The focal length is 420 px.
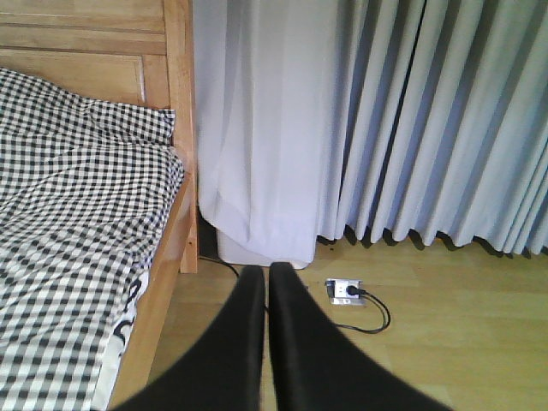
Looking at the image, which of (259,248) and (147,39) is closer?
(147,39)

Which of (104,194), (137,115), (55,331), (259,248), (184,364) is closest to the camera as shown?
(184,364)

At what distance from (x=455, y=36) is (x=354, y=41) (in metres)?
0.30

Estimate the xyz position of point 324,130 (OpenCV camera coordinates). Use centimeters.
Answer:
(18.0, -17.9, 130.7)

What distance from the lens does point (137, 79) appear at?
45.37 inches

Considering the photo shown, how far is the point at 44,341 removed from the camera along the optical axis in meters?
0.53

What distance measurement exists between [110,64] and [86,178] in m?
0.35

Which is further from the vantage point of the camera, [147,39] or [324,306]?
[324,306]

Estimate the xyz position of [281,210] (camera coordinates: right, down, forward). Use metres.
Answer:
(0.052, 0.071, 1.402)

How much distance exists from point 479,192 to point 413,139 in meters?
0.32

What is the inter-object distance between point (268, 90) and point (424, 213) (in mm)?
819

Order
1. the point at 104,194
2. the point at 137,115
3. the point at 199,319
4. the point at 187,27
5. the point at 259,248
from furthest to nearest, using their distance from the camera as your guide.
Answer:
the point at 259,248 → the point at 199,319 → the point at 137,115 → the point at 187,27 → the point at 104,194

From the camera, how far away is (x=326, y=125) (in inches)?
51.59

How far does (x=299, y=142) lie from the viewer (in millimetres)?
1322

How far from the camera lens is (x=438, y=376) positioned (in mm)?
1196

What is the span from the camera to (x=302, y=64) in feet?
4.04

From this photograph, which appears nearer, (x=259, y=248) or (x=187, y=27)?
(x=187, y=27)

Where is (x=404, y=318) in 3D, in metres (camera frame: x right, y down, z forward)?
(0.445, 0.417, 1.373)

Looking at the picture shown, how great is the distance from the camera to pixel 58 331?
0.55 m

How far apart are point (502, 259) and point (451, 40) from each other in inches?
35.08

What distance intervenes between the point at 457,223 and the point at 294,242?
26.30 inches

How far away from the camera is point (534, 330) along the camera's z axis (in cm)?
136.4

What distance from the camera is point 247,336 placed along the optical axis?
0.08m
